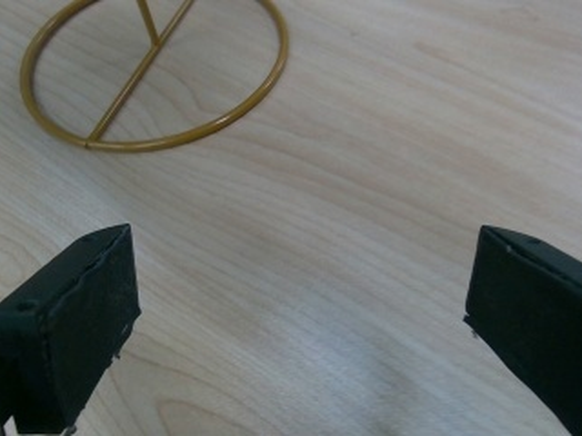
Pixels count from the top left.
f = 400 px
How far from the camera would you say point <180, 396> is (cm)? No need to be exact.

Approx. 14 cm.

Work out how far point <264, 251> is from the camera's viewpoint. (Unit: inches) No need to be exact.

Approx. 7 in.

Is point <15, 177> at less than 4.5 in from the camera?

No.

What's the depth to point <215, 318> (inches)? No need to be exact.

Approx. 6 in.

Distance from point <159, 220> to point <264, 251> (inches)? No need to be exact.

Approx. 2 in.

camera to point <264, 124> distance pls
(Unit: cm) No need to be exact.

Approx. 20 cm.

